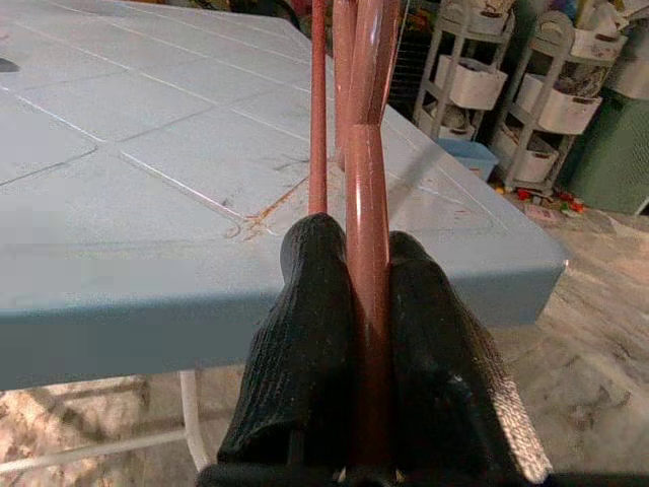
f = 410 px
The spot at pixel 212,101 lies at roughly thirteen inches from the camera.
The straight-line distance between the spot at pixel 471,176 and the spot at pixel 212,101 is eight inches.
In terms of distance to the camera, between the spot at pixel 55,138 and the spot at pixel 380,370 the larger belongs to the spot at pixel 55,138.
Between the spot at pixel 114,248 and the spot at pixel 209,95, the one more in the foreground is the spot at pixel 114,248.
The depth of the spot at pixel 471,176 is eleven inches.
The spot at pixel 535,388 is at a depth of forty-two inches.
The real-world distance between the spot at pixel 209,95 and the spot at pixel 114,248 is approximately nine inches.
